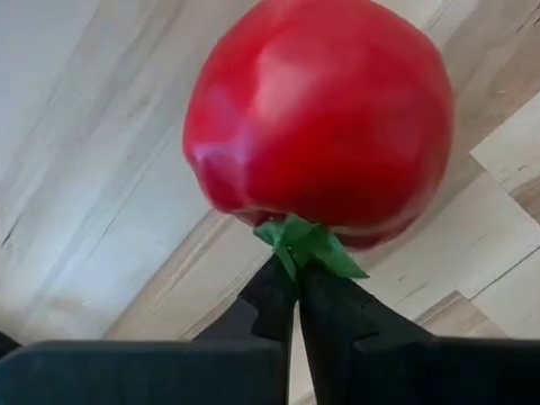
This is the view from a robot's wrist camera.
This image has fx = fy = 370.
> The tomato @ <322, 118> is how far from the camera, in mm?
83 millimeters
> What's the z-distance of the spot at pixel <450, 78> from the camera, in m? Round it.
0.12 meters
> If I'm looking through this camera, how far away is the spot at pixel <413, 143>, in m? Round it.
0.09 meters
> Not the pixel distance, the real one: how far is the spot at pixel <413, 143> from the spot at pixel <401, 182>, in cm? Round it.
1 centimeter
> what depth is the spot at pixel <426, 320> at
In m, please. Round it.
0.16 meters
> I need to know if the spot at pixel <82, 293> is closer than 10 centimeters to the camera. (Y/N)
N
